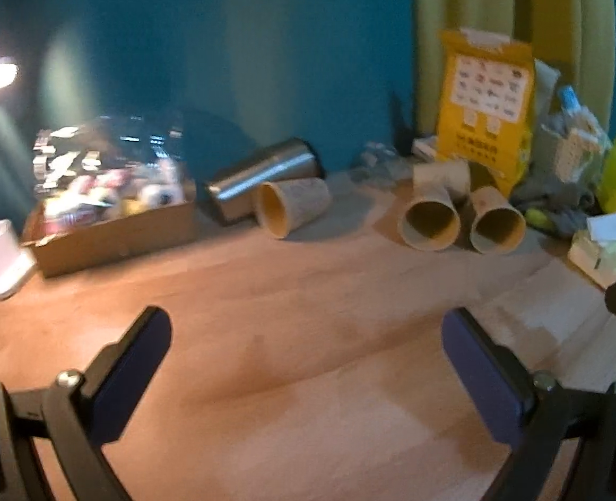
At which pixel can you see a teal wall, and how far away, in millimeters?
(199, 9), 331 millimeters

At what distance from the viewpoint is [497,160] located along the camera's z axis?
419 mm

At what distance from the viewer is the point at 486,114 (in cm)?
40.1

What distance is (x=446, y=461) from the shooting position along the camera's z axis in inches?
7.80

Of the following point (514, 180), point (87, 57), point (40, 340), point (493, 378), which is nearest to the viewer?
point (493, 378)

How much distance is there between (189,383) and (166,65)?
39.9cm

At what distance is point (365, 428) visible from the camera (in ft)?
0.755

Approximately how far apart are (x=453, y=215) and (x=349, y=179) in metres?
0.206

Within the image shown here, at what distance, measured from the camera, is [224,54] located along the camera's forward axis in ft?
1.279

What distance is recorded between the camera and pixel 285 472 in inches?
8.00

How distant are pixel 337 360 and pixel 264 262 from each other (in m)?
0.159

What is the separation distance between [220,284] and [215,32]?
0.340 meters

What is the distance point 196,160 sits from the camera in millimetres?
475

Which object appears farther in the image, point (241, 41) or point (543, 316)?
point (241, 41)

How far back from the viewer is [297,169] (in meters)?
0.449

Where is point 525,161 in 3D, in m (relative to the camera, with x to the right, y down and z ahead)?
(0.357, -0.138, 0.432)

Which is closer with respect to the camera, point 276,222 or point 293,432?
point 293,432

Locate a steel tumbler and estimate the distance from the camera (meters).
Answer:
(259,176), 0.429 meters

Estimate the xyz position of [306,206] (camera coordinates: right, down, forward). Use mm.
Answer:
(-1, -56, 413)
